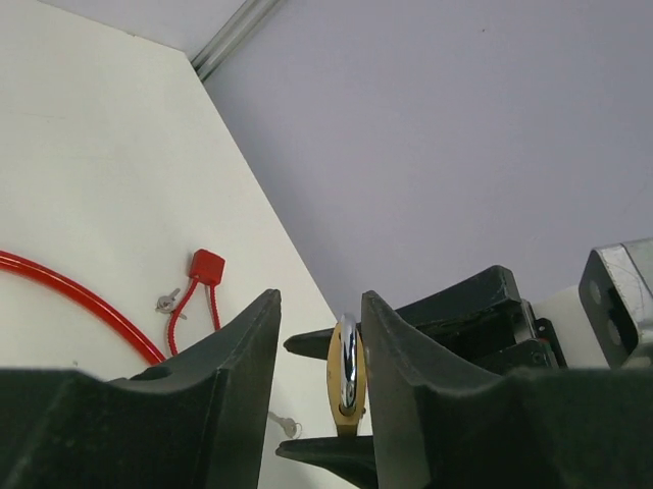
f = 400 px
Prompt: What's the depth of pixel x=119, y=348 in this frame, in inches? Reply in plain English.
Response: The estimated depth of pixel x=119, y=348 from the camera is 13.0 inches.

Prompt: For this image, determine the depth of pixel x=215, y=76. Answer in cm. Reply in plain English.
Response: In this image, the depth of pixel x=215, y=76 is roughly 70.1 centimetres.

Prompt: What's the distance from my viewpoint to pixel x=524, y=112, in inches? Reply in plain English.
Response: Pixel x=524, y=112 lies at roughly 20.2 inches from the camera.

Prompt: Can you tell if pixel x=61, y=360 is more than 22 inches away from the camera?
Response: no

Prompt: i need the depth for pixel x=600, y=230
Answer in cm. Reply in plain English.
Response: Pixel x=600, y=230 is at a depth of 50.0 centimetres.

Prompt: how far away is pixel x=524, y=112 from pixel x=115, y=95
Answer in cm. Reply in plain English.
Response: Pixel x=524, y=112 lies at a distance from pixel x=115, y=95 of about 51.5 centimetres.

